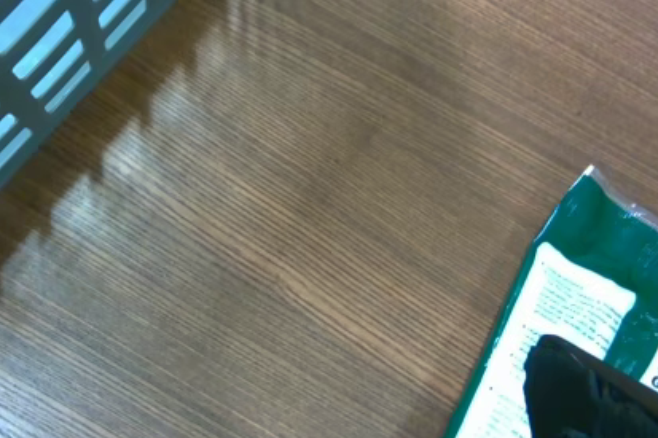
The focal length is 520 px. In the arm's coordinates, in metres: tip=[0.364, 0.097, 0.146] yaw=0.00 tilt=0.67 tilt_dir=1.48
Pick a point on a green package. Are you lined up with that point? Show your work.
Green package: pixel (625, 289)
Spot straight below the gripper: (231, 323)
Gap right in the picture ≈ 0.197 m
Gap up in the picture ≈ 0.019 m
Picture right, in the arm's axes = (cos(yaw), sin(yaw)) = (cos(0.00), sin(0.00)) = (1.000, 0.000)
Picture up, in the arm's axes = (-sin(yaw), cos(yaw)) = (0.000, 1.000)
Move = gap right × picture right + gap up × picture up = 0.197 × (1.000, 0.000) + 0.019 × (0.000, 1.000) = (0.197, 0.019) m
Goal = tip + move = (0.364, 0.097) + (0.197, 0.019) = (0.561, 0.116) m
Distance to move = √(0.197² + 0.019²) = 0.198 m
Lined up (within 0.02 m)? 0.198 ≥ 0.02, so no
